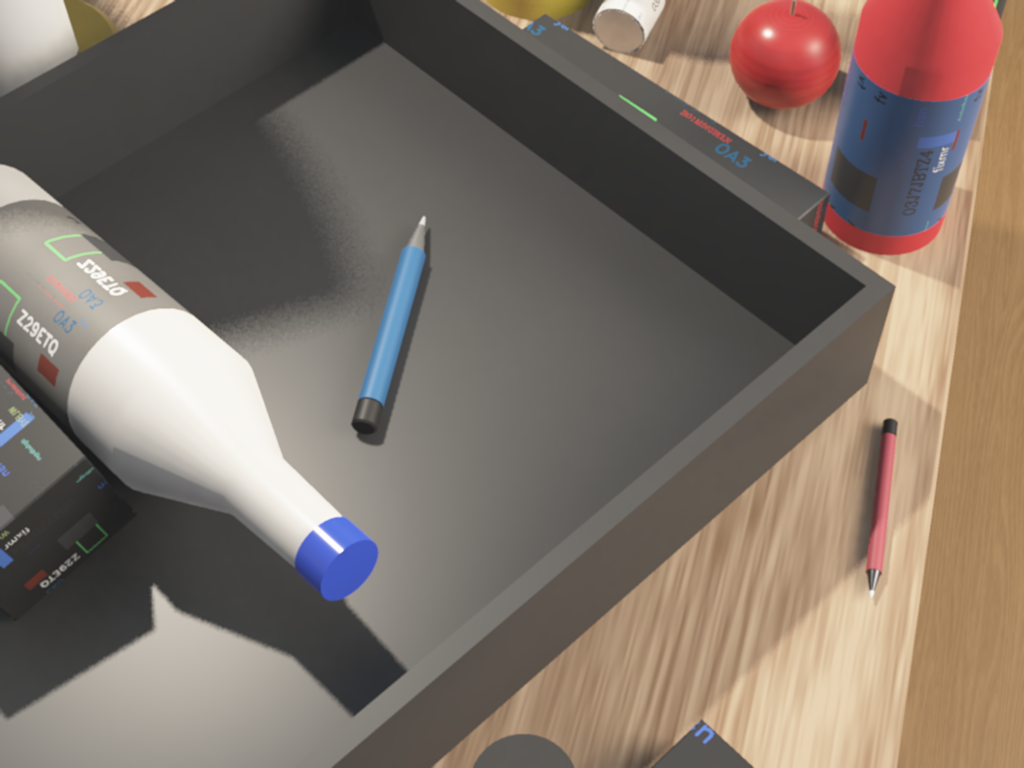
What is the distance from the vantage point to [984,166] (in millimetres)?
1714

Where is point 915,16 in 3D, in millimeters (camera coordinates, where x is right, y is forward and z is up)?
(186, 680, 169)

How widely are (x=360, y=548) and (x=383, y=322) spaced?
180 mm

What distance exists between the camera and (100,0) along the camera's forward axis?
0.925 m

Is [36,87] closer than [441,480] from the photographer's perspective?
No

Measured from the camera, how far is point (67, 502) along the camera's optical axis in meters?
0.638

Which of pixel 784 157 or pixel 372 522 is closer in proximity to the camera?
pixel 372 522

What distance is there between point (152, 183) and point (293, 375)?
16.3 cm

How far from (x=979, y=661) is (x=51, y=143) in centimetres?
94.9

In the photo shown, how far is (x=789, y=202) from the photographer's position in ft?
2.504

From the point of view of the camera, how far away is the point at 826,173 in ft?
2.600

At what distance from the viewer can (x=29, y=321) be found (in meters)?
0.667

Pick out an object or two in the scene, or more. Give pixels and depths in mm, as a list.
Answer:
- marker [390, 335]: 742 mm

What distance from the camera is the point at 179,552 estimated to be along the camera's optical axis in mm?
684

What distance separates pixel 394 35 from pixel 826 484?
0.379m

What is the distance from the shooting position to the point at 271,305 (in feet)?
2.532

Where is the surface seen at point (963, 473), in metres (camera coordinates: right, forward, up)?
(0.448, 1.464, -0.089)

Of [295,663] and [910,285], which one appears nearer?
[295,663]
